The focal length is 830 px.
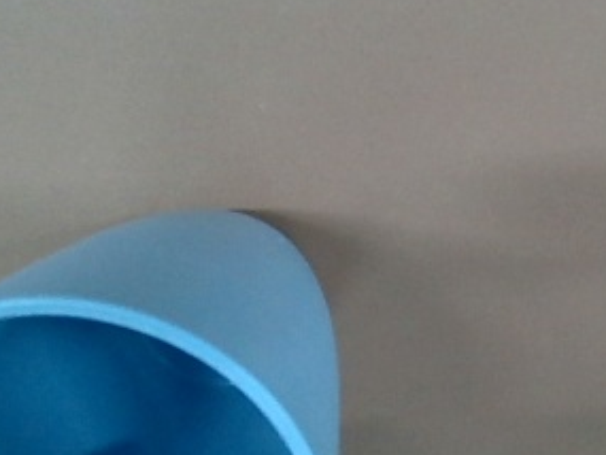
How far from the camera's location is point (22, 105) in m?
0.227

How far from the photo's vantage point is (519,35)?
0.201 m

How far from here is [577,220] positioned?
21.0 centimetres

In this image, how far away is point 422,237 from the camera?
0.717 feet

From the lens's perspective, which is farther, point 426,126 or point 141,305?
point 426,126

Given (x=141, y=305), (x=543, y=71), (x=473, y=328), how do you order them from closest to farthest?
(x=141, y=305) → (x=543, y=71) → (x=473, y=328)

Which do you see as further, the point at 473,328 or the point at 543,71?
the point at 473,328

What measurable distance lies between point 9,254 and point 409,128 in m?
0.114

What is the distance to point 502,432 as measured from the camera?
230 mm

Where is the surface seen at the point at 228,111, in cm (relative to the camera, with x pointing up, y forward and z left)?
(3.0, 21.8, 1.8)

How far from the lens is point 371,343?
229 millimetres

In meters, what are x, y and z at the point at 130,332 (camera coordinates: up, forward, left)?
(-0.029, 0.234, 0.046)

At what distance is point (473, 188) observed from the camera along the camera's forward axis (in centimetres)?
21.3

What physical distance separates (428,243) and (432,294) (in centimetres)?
1.5

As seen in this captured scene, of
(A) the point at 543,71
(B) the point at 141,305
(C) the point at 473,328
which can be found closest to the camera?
(B) the point at 141,305

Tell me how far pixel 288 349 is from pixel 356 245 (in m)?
0.077

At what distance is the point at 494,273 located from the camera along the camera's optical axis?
8.57 inches

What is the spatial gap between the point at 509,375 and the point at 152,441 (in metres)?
0.096

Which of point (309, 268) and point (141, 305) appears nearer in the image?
point (141, 305)

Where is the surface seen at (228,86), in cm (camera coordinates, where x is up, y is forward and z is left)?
(3.6, 21.6, 1.8)

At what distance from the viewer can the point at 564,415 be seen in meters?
0.225

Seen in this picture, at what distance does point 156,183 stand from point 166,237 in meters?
0.046

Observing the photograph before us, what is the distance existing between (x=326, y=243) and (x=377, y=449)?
0.064 metres
